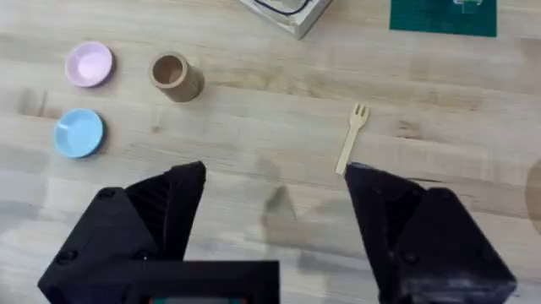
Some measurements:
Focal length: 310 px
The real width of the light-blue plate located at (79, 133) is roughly 8.4 cm.
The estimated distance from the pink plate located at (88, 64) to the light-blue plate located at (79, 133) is 11.7 cm.
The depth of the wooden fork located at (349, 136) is 45.8 cm.
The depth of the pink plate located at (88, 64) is 51.1 cm.
